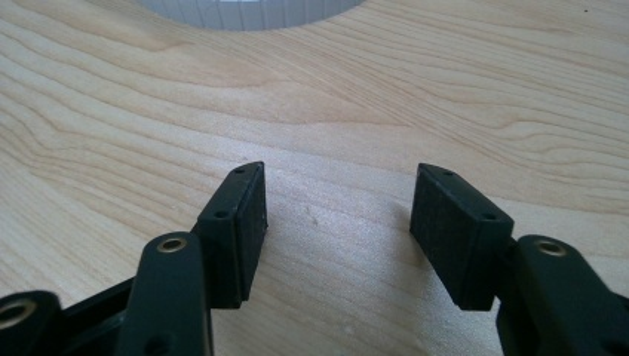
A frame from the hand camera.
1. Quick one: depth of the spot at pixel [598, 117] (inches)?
The spot at pixel [598, 117] sits about 5.2 inches away.
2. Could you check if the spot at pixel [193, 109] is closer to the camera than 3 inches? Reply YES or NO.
NO.
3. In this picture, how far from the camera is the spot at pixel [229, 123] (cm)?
Approximately 12.9 centimetres.
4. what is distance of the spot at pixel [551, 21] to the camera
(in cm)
About 16.4 centimetres.
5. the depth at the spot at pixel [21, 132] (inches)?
Roughly 5.0 inches.
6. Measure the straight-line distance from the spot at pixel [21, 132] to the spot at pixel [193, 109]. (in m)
They're about 0.067 metres apart.
